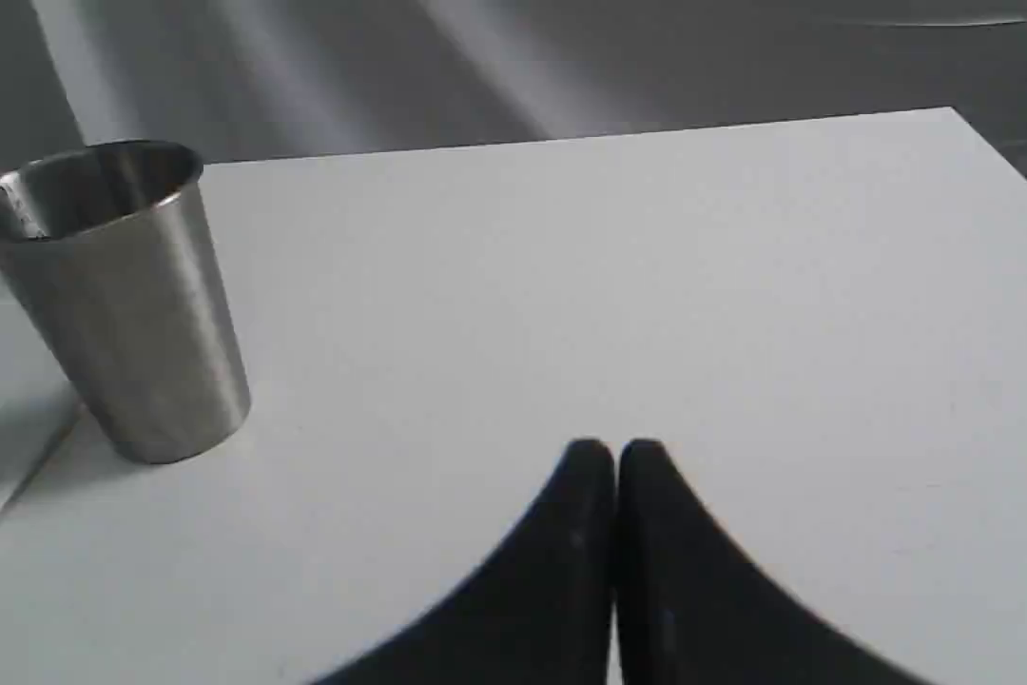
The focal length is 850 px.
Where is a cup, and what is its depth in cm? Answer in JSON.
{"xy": [106, 244], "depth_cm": 30.4}
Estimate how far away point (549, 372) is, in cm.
42.5
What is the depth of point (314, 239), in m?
0.544
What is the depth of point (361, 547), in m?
0.332
